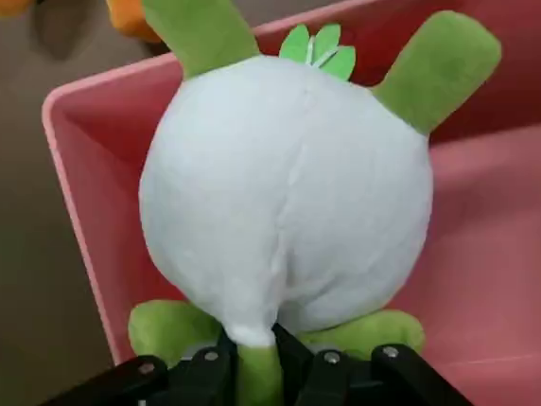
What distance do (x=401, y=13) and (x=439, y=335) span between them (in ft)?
0.695

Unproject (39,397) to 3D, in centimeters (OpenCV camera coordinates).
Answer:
(-20.4, 17.1, 32.8)

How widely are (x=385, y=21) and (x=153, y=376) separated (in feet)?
0.547

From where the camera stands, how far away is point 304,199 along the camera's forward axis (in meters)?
0.129

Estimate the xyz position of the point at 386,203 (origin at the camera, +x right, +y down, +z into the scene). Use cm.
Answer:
(4.4, 0.0, 14.0)

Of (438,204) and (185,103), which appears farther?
(438,204)

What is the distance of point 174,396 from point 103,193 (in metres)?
0.142

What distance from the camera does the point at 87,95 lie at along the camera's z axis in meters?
0.181

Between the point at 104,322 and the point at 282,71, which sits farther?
the point at 104,322

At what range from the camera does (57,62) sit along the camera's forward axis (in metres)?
0.276

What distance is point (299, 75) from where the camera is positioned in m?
0.136

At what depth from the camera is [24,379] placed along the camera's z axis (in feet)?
1.075

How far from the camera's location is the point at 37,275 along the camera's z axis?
0.308 metres

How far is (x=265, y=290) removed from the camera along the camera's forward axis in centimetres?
12.9

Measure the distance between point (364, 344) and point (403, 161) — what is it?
0.242 ft

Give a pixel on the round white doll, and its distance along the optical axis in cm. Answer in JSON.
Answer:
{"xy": [288, 195], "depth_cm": 12.9}

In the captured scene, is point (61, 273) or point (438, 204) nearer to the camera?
point (438, 204)

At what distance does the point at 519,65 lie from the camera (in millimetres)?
206
